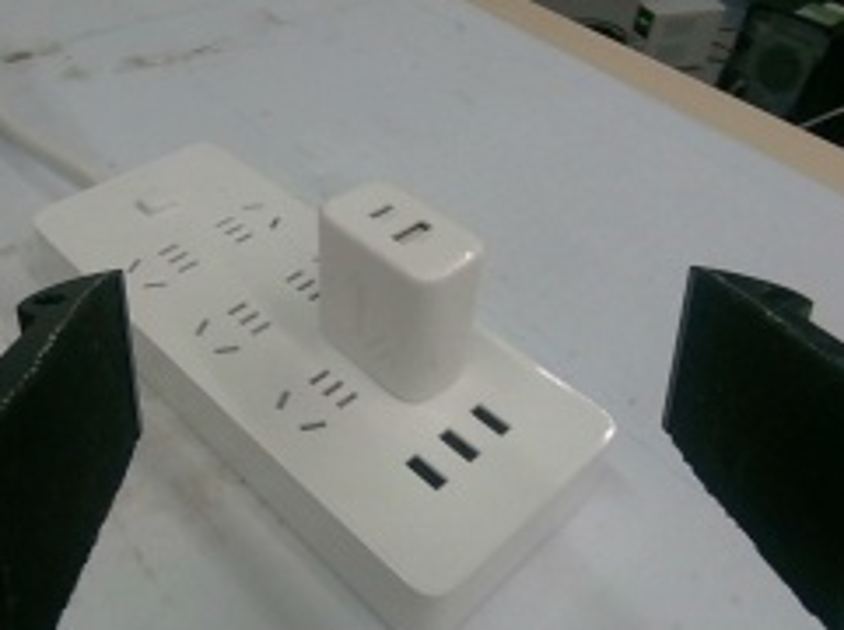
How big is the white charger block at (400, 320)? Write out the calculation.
Actual size ≈ 6.0 cm
Edge pixels: (400, 190), (400, 397)
Size in the image = 397 − 190 = 207 px
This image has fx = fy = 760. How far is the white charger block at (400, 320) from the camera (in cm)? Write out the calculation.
Distance = focal length × actual size ÷ size in the image = 760 × 6.0 ÷ 207 = 22.0 cm
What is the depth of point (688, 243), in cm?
33.2
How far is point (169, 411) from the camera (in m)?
0.261
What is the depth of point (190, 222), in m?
0.288
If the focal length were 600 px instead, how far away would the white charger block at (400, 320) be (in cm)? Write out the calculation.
Distance = focal length × actual size ÷ size in the image = 600 × 6.0 ÷ 207 = 17.4 cm
